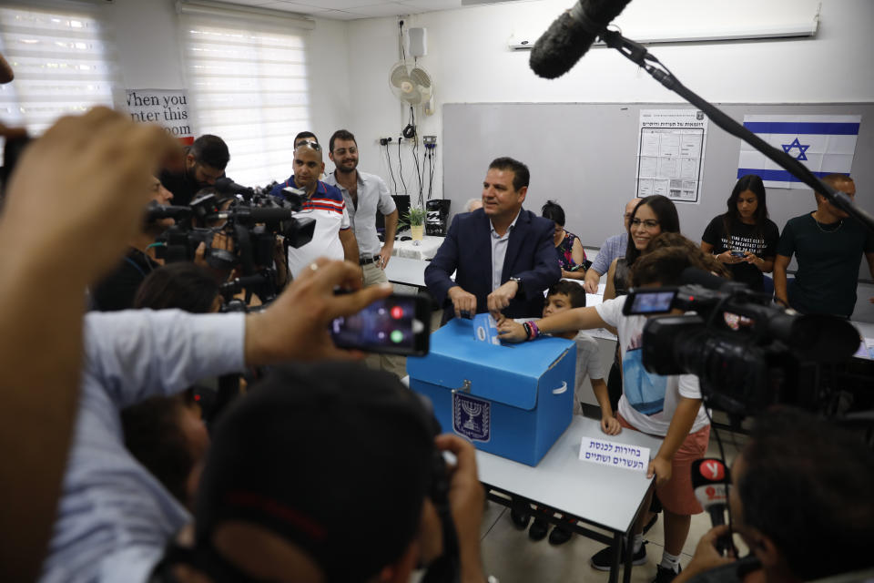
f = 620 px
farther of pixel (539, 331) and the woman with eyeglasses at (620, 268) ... woman with eyeglasses at (620, 268)
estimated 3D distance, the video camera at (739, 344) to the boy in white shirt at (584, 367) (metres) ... 1.12
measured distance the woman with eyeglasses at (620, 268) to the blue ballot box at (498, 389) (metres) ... 1.13
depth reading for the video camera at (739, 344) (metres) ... 1.10
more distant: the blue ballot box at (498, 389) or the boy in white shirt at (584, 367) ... boy in white shirt
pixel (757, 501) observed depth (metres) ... 1.03
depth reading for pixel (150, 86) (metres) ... 3.82
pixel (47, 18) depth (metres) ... 3.28
